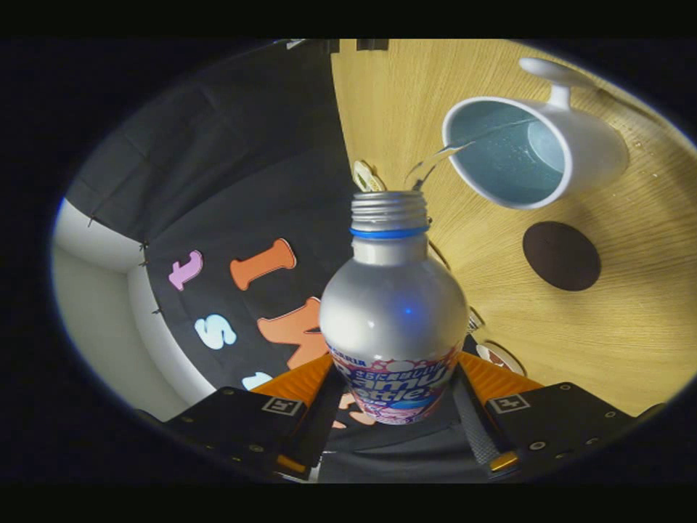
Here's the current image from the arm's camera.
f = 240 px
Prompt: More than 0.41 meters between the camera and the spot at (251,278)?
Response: yes

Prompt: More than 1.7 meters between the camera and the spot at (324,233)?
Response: no

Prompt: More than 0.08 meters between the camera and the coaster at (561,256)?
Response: yes

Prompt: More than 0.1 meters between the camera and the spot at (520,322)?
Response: yes

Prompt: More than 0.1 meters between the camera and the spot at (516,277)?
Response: yes

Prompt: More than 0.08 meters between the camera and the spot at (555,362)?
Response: yes

